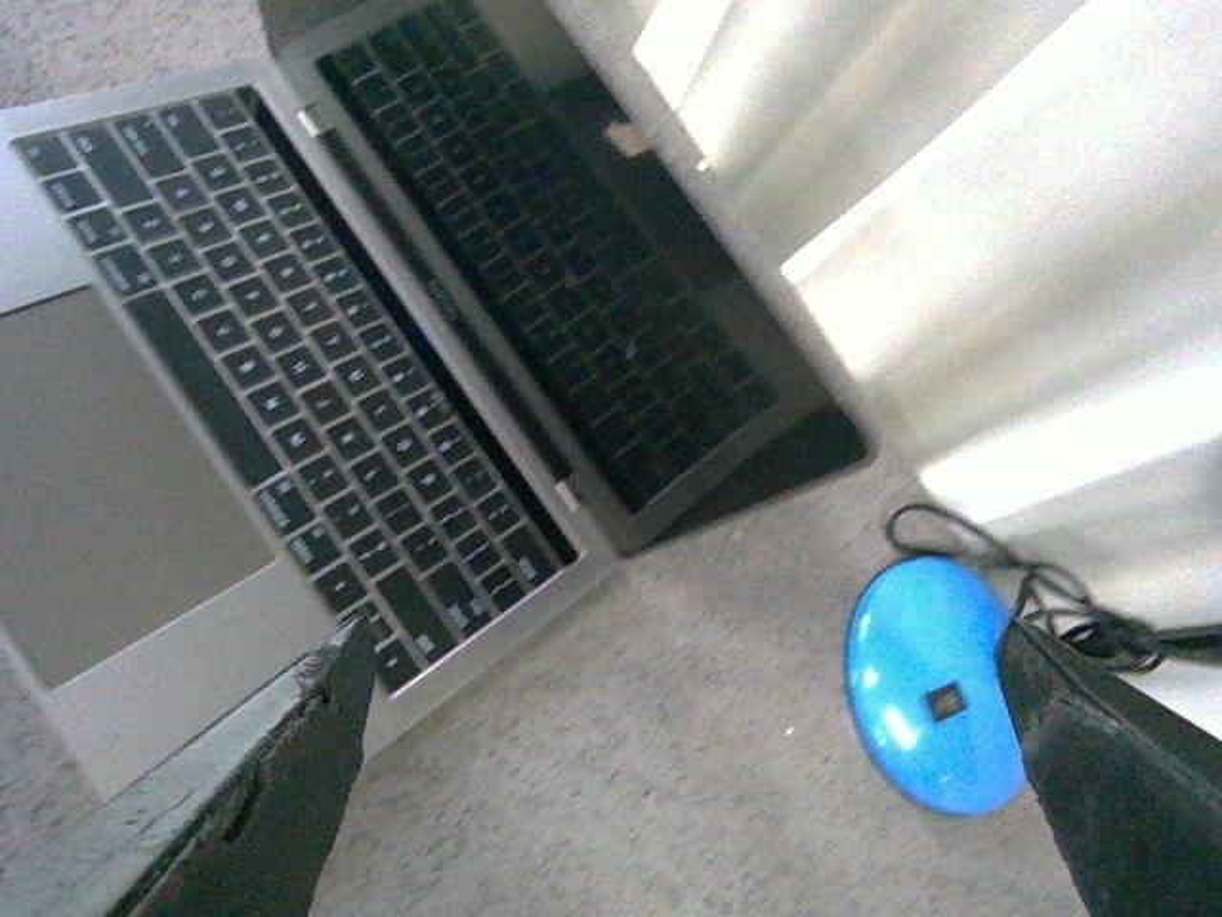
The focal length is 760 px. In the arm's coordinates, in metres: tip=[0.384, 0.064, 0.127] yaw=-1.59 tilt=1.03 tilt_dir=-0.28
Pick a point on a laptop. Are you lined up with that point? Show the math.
Laptop: pixel (379, 335)
Spot straight below the gripper: (386, 763)
Gap right in the image ≈ -0.031 m
Gap up in the image ≈ 0.180 m
Image right, in the arm's axes = (cos(yaw), sin(yaw)) = (cos(-1.59), sin(-1.59)) = (-0.019, -1.000)
Image up, in the arm's axes = (-sin(yaw), cos(yaw)) = (1.000, -0.019)
Move = gap right × image right + gap up × image up = -0.031 × (-0.019, -1.000) + 0.180 × (1.000, -0.019) = (0.181, 0.028) m
Target = tip + move = (0.384, 0.064) + (0.181, 0.028) = (0.565, 0.092) m
Distance to move = √(0.181² + 0.028²) = 0.183 m
Lined up (within 0.02 m)? 0.183 ≥ 0.02, so no
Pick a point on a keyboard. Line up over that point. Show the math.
Keyboard: pixel (308, 371)
Spot straight below the gripper: (386, 763)
Gap right in the image ≈ -0.058 m
Gap up in the image ≈ 0.154 m
Image right, in the arm's axes = (cos(yaw), sin(yaw)) = (cos(-1.59), sin(-1.59)) = (-0.019, -1.000)
Image up, in the arm's axes = (-sin(yaw), cos(yaw)) = (1.000, -0.019)
Move = gap right × image right + gap up × image up = -0.058 × (-0.019, -1.000) + 0.154 × (1.000, -0.019) = (0.155, 0.055) m
Target = tip + move = (0.384, 0.064) + (0.155, 0.055) = (0.539, 0.119) m
Distance to move = √(0.155² + 0.055²) = 0.164 m
Lined up before moving (within 0.02 m)? 0.164 ≥ 0.02, so no
